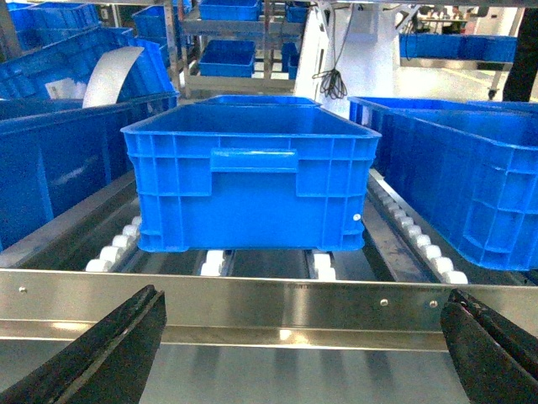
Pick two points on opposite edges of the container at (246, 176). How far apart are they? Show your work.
Actual size ≈ 29.1 cm
Endpoints: (136, 177), (368, 176)
Size in the image = √((368 - 136)² + (177 - 176)²) = 232 px
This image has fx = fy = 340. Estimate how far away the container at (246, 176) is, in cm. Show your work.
Depth = focal length · actual size / size in the image = 340 · 29.1 / 232 = 42.6 cm
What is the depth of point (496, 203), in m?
0.414
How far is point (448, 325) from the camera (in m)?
0.103
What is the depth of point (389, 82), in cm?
151.9
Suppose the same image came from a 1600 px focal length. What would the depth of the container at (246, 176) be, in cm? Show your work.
Depth = focal length · actual size / size in the image = 1600 · 29.1 / 232 = 200.7 cm
